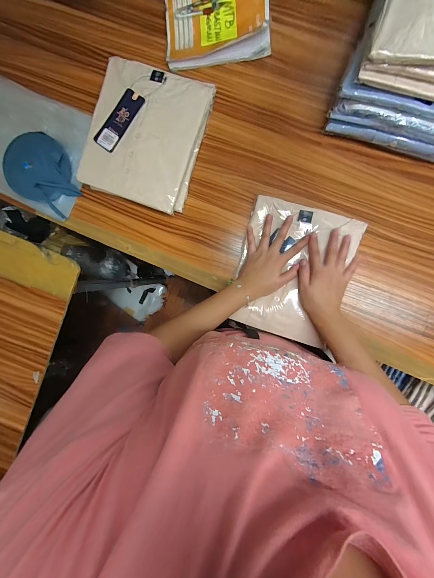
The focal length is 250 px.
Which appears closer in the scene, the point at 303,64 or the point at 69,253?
the point at 303,64

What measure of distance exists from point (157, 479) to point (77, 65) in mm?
769

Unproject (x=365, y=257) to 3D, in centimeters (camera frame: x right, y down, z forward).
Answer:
(29.5, -6.3, 49.1)

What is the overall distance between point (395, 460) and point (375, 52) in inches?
18.90

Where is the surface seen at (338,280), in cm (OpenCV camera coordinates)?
(22.0, -1.6, 44.6)

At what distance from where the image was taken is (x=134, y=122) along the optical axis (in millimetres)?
474

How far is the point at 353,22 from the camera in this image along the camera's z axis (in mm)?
462

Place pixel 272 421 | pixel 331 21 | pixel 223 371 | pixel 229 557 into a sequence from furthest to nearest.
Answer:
pixel 331 21
pixel 223 371
pixel 272 421
pixel 229 557

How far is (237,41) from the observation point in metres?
0.48

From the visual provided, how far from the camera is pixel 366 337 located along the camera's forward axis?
0.49 m

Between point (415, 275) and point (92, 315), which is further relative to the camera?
point (92, 315)

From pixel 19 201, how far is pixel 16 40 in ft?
1.17

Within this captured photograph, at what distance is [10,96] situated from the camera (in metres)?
0.53

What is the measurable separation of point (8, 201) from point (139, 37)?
45.7 centimetres

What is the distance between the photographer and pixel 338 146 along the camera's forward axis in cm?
49.2

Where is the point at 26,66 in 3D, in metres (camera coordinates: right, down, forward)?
(-0.421, -0.491, 0.547)

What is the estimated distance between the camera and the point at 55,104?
1.737 ft

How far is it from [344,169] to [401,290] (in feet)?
0.86

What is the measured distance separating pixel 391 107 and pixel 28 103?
70.0cm

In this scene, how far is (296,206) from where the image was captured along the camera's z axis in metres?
0.48

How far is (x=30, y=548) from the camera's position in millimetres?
118

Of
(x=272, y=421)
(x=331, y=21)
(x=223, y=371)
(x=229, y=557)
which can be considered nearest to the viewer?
(x=229, y=557)
